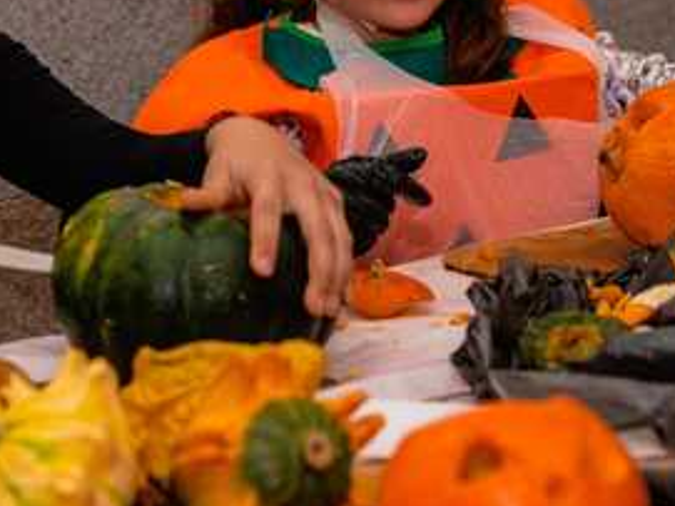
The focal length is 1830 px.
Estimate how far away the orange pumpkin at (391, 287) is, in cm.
168.0
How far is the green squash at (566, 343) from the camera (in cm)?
137.8
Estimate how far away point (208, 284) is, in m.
1.432
